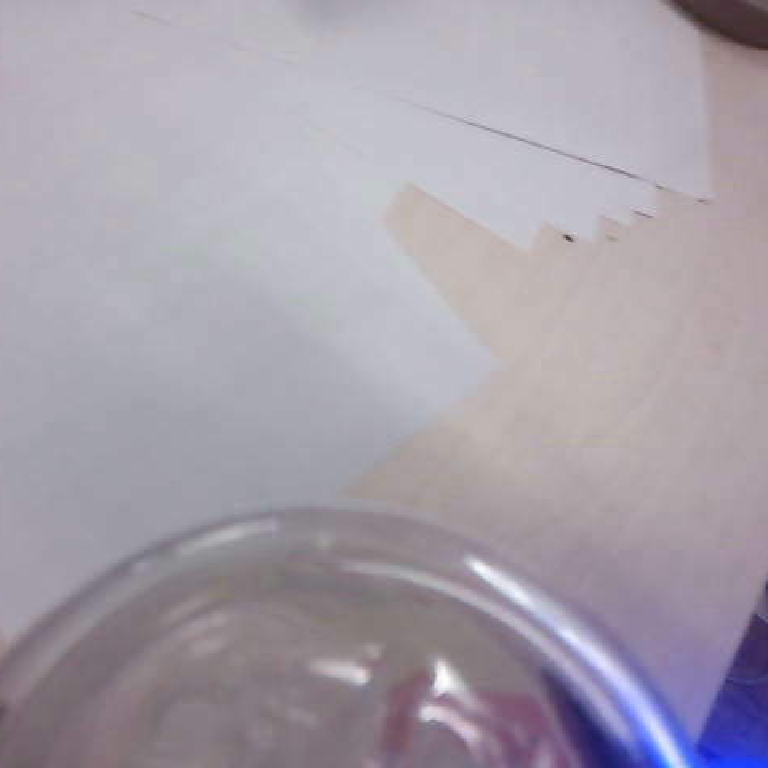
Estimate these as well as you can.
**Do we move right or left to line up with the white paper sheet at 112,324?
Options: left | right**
left

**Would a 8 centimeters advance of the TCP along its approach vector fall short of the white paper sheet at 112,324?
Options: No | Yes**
Yes

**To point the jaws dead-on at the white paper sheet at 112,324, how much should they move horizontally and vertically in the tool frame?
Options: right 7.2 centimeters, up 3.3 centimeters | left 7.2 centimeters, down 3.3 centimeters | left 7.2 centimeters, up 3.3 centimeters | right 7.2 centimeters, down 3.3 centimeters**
left 7.2 centimeters, down 3.3 centimeters

